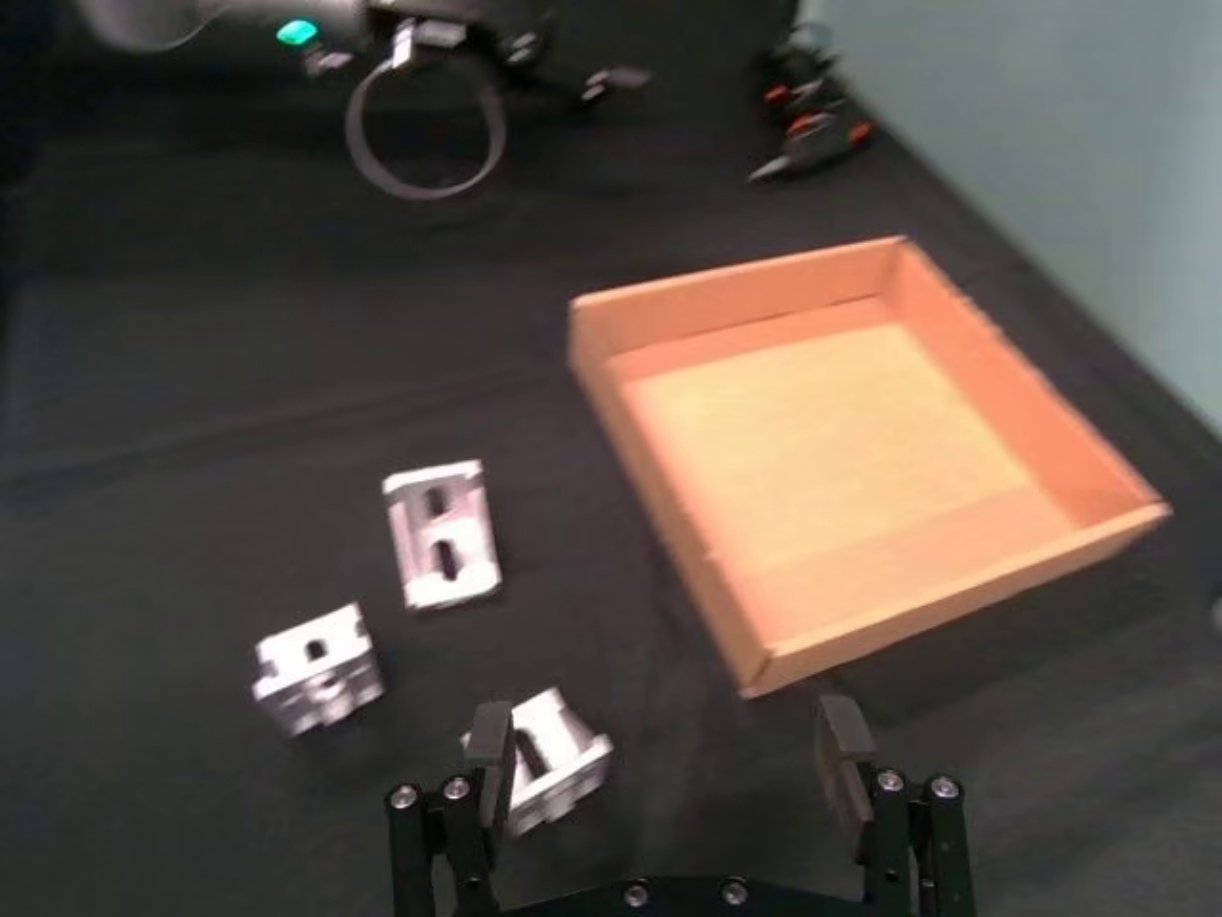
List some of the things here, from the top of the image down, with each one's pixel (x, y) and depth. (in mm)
- black orange tool: [799, 90]; 540 mm
- cardboard box: [837, 453]; 379 mm
- silver metal bracket: [440, 524]; 316 mm
- silver metal bracket: [317, 671]; 244 mm
- silver metal bracket: [558, 761]; 257 mm

